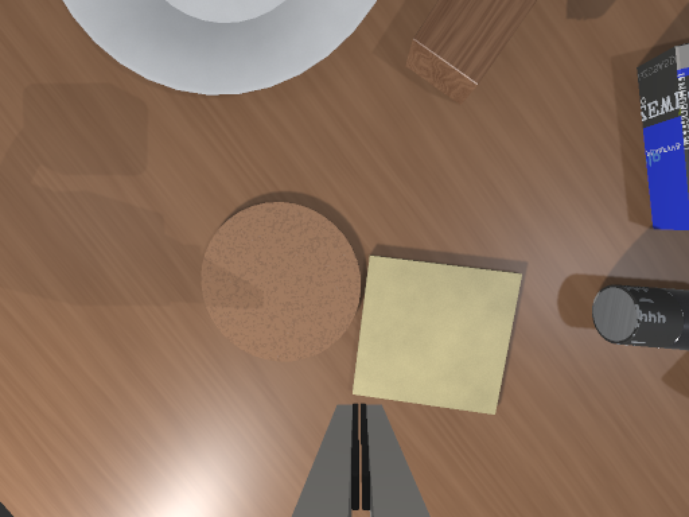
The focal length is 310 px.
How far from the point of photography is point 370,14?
0.18 metres

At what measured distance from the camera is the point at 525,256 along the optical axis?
0.19 meters

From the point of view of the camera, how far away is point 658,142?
16.8 cm

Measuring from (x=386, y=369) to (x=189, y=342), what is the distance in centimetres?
13.4

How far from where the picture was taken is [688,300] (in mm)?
161

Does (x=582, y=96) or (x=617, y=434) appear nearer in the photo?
(x=582, y=96)

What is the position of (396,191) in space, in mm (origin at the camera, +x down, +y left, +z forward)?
(-41, -32, 190)

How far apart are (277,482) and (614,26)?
0.35m

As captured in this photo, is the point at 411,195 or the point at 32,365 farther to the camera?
the point at 32,365

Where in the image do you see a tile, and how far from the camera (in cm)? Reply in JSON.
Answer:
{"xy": [435, 333], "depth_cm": 19.5}

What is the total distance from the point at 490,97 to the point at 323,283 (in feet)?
0.48

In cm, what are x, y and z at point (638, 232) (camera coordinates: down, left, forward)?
(-1.6, -17.4, 18.4)

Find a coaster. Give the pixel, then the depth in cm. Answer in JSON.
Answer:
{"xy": [280, 282], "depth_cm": 19.7}

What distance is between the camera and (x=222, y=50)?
0.18 m

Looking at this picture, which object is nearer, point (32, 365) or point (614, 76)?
point (614, 76)

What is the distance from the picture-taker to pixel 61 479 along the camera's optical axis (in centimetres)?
23.1

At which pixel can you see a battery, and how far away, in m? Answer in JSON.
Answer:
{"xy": [642, 317], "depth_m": 0.158}

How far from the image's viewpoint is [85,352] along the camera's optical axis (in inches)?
8.54

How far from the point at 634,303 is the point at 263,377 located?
220mm

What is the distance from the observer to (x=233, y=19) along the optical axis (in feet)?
0.59
